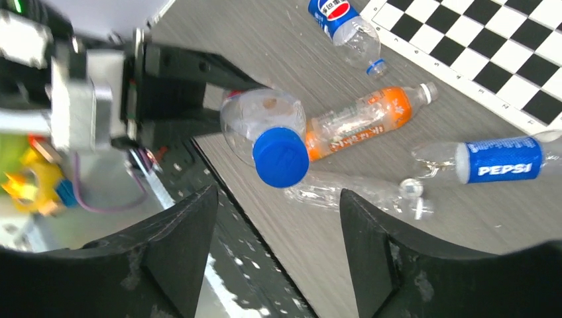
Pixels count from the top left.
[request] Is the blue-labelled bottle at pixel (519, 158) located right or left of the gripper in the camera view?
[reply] right
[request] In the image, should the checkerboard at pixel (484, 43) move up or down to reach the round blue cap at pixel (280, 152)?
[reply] down
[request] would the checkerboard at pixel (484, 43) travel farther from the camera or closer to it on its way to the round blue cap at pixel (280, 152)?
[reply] closer
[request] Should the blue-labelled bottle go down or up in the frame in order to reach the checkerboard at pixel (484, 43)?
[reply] up
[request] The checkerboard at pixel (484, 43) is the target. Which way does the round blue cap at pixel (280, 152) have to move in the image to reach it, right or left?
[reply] right
